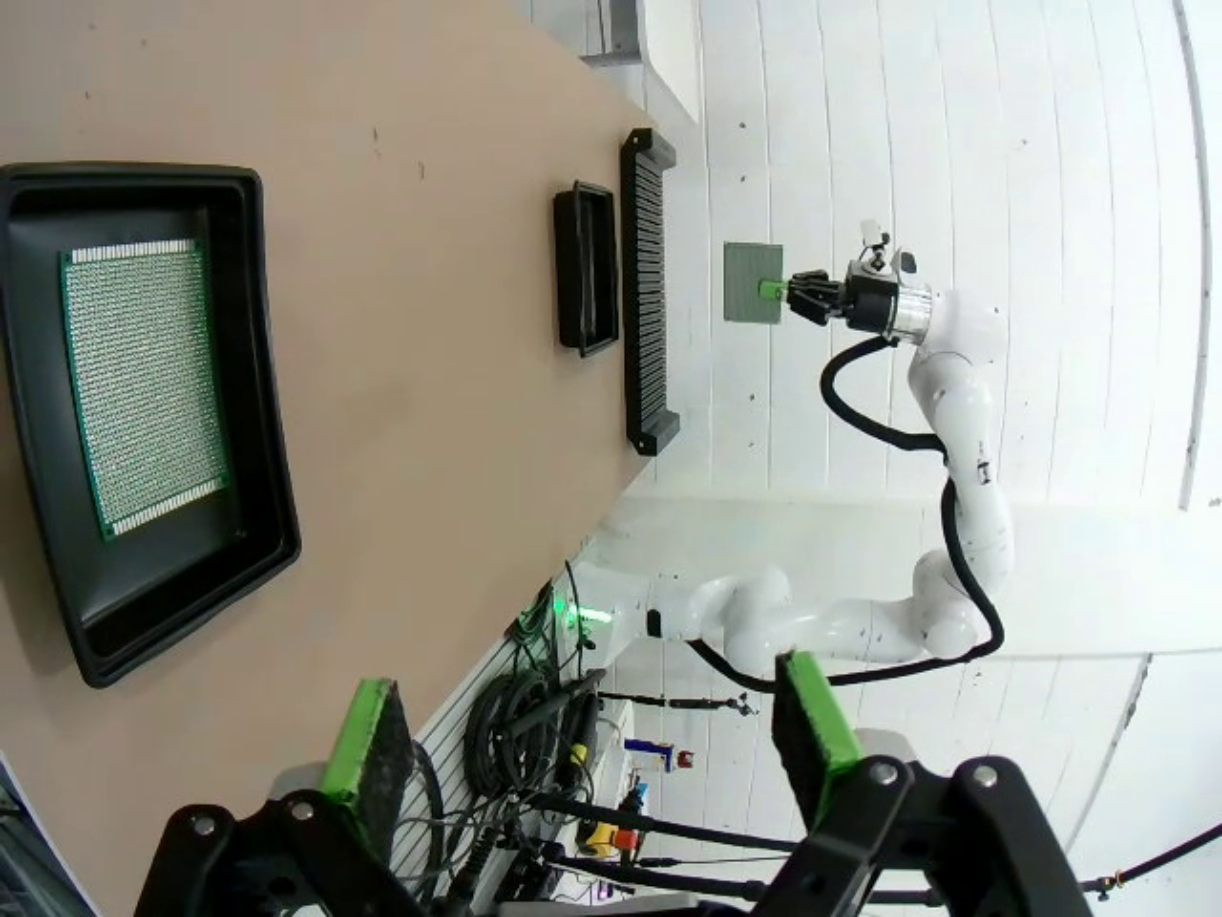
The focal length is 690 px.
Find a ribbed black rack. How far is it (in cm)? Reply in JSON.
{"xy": [646, 153], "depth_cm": 92.6}
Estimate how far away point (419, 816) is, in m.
0.727
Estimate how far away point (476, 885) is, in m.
0.806
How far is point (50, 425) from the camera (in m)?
0.202
